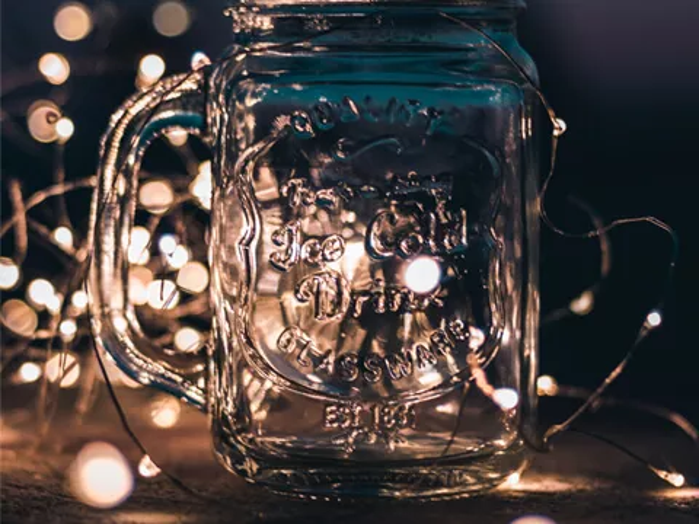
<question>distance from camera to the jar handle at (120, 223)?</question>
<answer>60.0 cm</answer>
